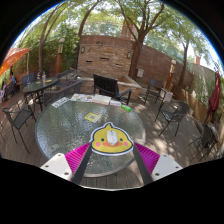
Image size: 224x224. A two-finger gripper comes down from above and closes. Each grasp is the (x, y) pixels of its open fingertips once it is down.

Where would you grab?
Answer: [[105, 137], [118, 138]]

